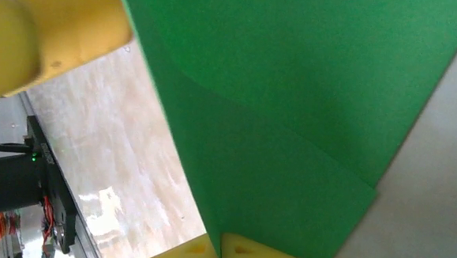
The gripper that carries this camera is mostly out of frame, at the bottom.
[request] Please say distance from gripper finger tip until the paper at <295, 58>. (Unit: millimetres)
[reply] 59 mm
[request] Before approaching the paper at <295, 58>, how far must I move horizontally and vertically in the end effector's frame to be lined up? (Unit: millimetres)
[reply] right 19 mm; up 56 mm
